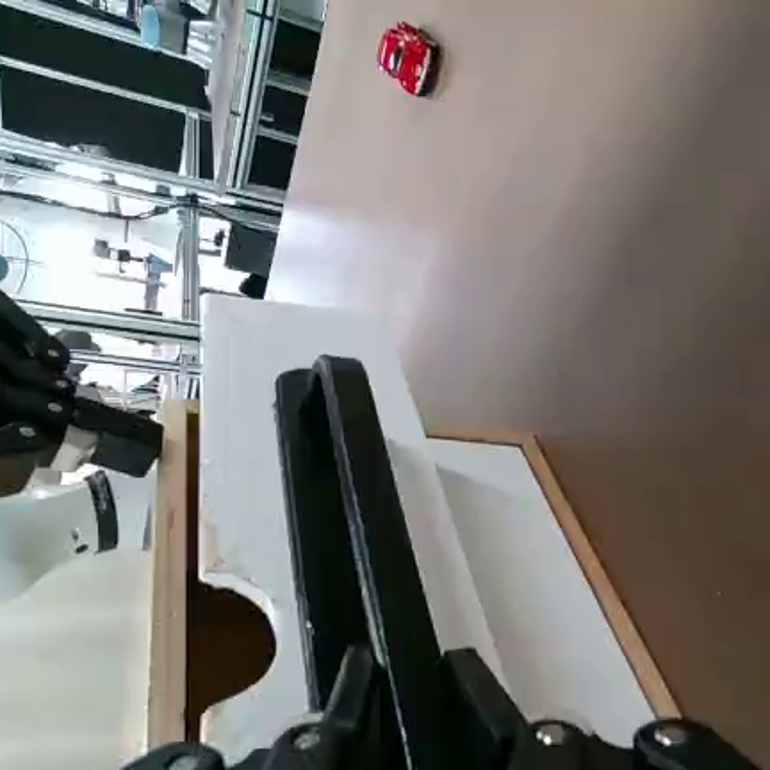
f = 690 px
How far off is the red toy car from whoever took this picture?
61.9 cm
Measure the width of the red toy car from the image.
4.5 cm
